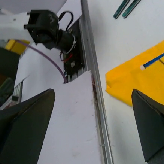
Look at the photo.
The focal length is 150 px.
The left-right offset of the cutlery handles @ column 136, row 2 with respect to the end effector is 91mm right.
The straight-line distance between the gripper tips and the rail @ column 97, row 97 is 194mm.
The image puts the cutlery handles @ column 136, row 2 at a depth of 336mm.
